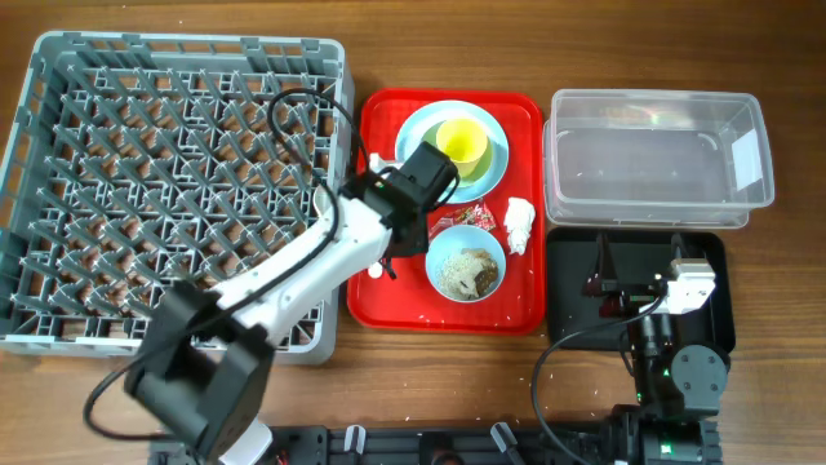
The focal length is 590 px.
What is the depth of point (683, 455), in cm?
62.6
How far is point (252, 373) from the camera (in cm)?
41.6
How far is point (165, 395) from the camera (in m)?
0.45
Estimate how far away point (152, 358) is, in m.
0.45
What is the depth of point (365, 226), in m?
0.55
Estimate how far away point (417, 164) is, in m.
0.65
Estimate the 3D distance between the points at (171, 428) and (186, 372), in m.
0.04
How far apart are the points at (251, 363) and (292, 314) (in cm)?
6.1
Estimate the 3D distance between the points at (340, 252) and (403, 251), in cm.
25.0
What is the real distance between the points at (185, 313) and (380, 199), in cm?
21.8
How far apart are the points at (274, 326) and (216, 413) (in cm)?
7.5
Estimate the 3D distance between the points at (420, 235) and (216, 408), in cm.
38.7
